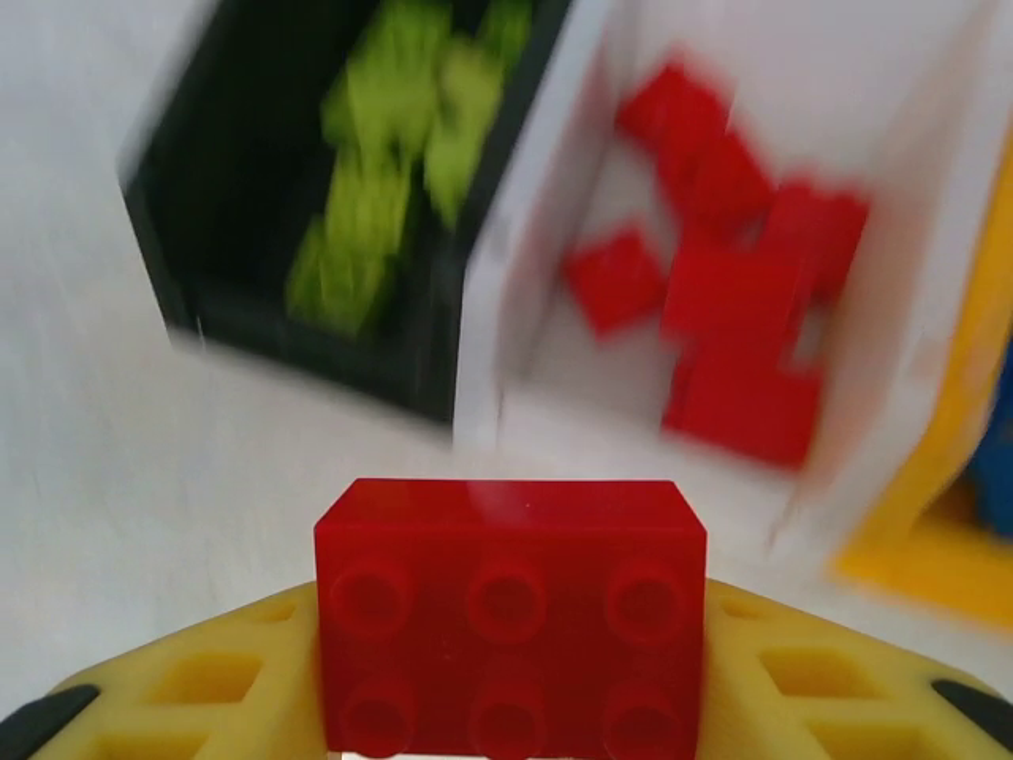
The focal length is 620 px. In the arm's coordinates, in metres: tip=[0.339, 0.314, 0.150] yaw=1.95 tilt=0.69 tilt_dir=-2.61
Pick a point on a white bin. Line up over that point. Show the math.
White bin: at (523, 285)
Going straight down, the gripper lands at: (509, 616)
Error right in the image ≈ -0.005 m, after correcting for the viewing angle (in raw pixels, the point is right of the landing spot)
Error up in the image ≈ 0.085 m
Image right, in the arm's axes = (cos(yaw), sin(yaw)) = (cos(1.95), sin(1.95)) = (-0.370, 0.929)
Image up, in the arm's axes = (-sin(yaw), cos(yaw)) = (-0.929, -0.370)
Move = error right × image right + error up × image up = -0.005 × (-0.370, 0.929) + 0.085 × (-0.929, -0.370) = (-0.077, -0.036) m
Goal = tip + move = (0.339, 0.314) + (-0.077, -0.036) = (0.262, 0.278) m
Length of the move = √((-0.077)² + (-0.036)²) = 0.085 m
Lined up before the move (within 0.02 m)? 0.085 ≥ 0.02, so no
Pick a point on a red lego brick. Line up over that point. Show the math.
Red lego brick: at (510, 608)
Going straight down, the gripper lands at: (509, 616)
Error right in the image ≈ 0.002 m
Error up in the image ≈ 0.003 m
Image right, in the arm's axes = (cos(yaw), sin(yaw)) = (cos(1.95), sin(1.95)) = (-0.370, 0.929)
Image up, in the arm's axes = (-sin(yaw), cos(yaw)) = (-0.929, -0.370)
Move = error right × image right + error up × image up = 0.002 × (-0.370, 0.929) + 0.003 × (-0.929, -0.370) = (-0.004, 0.001) m
Goal = tip + move = (0.339, 0.314) + (-0.004, 0.001) = (0.335, 0.315) m
Length of the move = √((-0.004)² + 0.001²) = 0.004 m
Lined up before the move (within 0.02 m)? 0.004 < 0.02, so yes
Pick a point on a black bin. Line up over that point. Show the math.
Black bin: at (239, 208)
Going straight down, the gripper lands at: (509, 616)
Error right in the image ≈ -0.116 m
Error up in the image ≈ 0.135 m
Image right, in the arm's axes = (cos(yaw), sin(yaw)) = (cos(1.95), sin(1.95)) = (-0.370, 0.929)
Image up, in the arm's axes = (-sin(yaw), cos(yaw)) = (-0.929, -0.370)
Move = error right × image right + error up × image up = -0.116 × (-0.370, 0.929) + 0.135 × (-0.929, -0.370) = (-0.082, -0.158) m
Goal = tip + move = (0.339, 0.314) + (-0.082, -0.158) = (0.257, 0.156) m
Length of the move = √((-0.082)² + (-0.158)²) = 0.178 m
Lined up before the move (within 0.02 m)? 0.178 ≥ 0.02, so no
